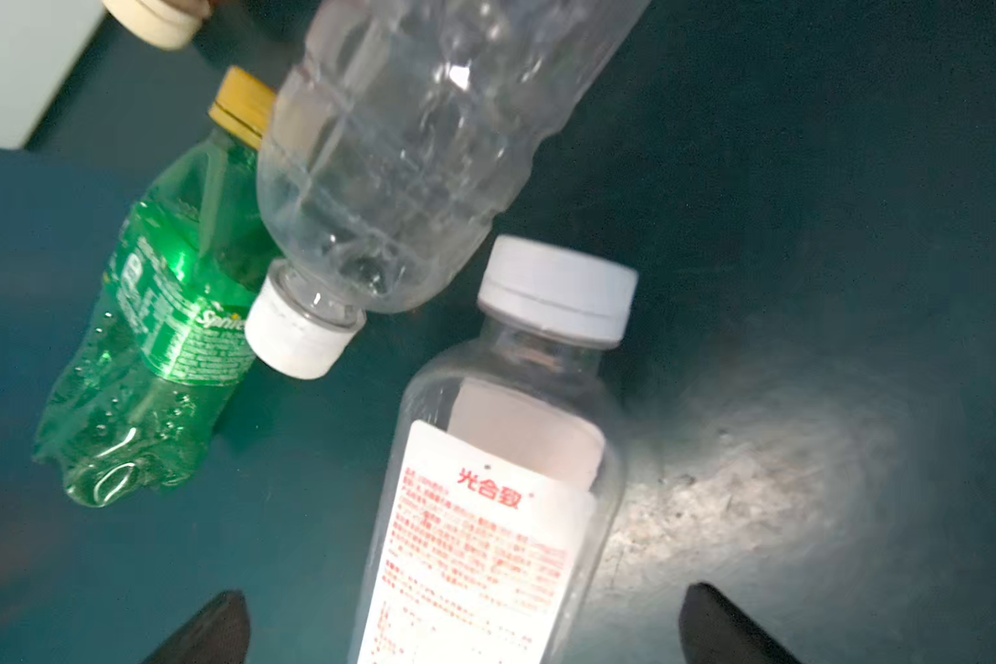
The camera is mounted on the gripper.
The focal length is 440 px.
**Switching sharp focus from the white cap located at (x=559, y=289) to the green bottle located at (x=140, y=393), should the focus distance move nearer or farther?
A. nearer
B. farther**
B

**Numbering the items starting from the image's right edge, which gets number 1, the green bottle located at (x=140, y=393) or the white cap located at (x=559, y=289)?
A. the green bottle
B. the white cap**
B

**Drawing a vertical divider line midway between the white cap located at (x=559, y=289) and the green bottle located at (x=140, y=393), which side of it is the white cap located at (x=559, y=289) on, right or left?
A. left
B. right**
B

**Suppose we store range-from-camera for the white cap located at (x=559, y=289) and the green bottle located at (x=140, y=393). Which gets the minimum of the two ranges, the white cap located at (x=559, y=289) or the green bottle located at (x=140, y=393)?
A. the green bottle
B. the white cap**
B

